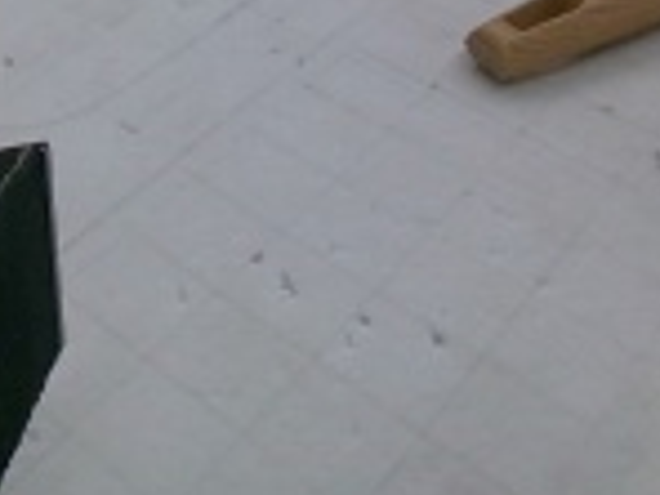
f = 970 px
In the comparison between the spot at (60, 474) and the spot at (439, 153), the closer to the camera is the spot at (60, 474).
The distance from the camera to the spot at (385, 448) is 0.17 m.
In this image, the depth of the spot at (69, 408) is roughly 0.17 m.
